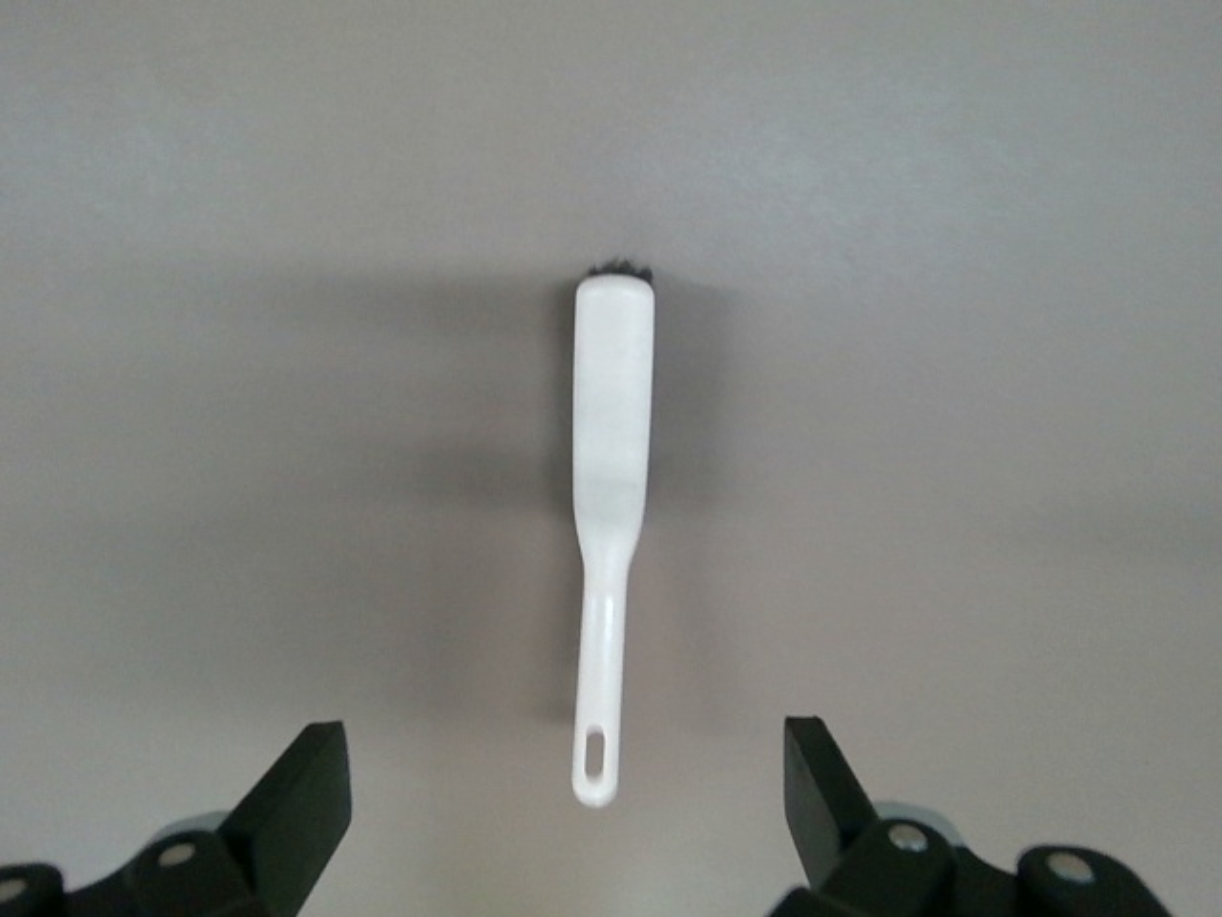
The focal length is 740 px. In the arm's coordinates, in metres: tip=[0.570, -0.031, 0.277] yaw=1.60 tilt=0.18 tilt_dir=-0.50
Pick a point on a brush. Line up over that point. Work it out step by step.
Brush: at (615, 440)
Where the gripper would land: (630, 458)
Error right in the picture ≈ -0.008 m
Error up in the picture ≈ 0.010 m
Picture right, in the arm's axes = (cos(yaw), sin(yaw)) = (cos(1.60), sin(1.60)) = (-0.029, 1.000)
Picture up, in the arm's axes = (-sin(yaw), cos(yaw)) = (-1.000, -0.029)
Move = error right × picture right + error up × picture up = -0.008 × (-0.029, 1.000) + 0.010 × (-1.000, -0.029) = (-0.010, -0.008) m
New position = tip + move = (0.570, -0.031) + (-0.010, -0.008) = (0.560, -0.039) m
Length of the move = √((-0.010)² + (-0.008)²) = 0.013 m
Lined up before the move (within 0.02 m)? 0.013 < 0.02, so yes
